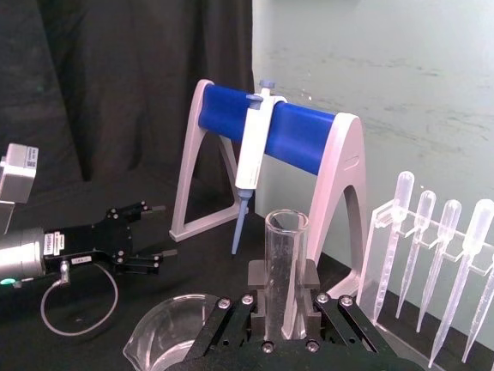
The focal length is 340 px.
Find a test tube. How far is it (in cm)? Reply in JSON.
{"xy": [286, 315], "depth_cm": 14.6}
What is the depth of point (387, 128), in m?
0.746
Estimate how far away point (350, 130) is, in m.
0.349
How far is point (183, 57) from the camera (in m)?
0.845
